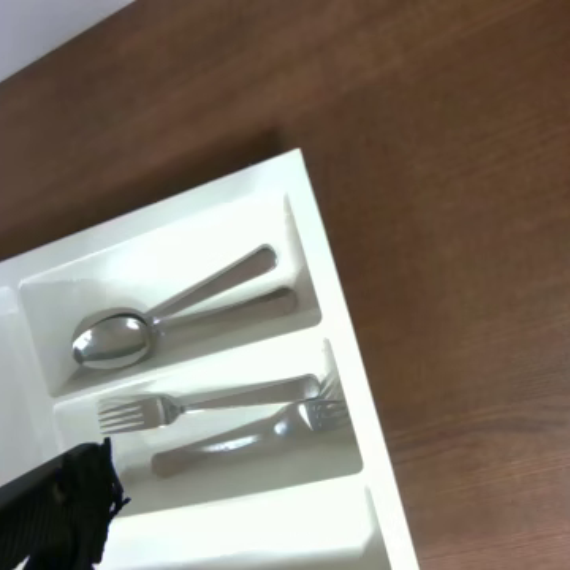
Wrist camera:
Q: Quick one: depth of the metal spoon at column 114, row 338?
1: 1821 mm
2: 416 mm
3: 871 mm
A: 2
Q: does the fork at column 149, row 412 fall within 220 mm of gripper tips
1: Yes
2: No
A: 2
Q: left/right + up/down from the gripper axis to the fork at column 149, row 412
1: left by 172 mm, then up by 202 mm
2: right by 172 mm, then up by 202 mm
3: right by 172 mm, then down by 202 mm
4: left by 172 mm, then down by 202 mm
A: 4
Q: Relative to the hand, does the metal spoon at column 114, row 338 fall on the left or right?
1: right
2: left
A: 2
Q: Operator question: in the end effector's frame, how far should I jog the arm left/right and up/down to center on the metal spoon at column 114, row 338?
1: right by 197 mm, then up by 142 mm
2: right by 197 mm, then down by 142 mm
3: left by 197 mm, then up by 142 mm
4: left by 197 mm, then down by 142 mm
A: 4
